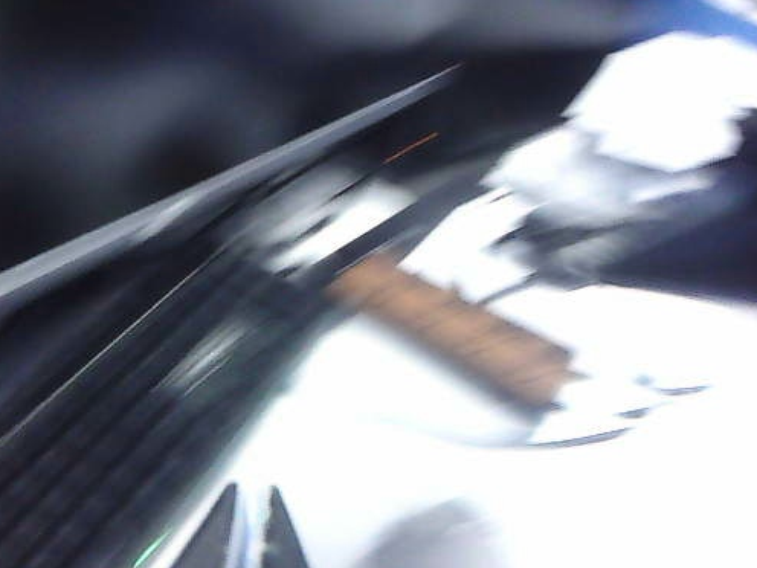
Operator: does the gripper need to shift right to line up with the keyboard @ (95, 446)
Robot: no
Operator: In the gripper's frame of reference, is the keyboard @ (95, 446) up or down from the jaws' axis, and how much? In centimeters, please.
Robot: down: 24.2 centimeters
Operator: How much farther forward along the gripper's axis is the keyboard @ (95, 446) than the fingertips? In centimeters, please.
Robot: 23.3 centimeters
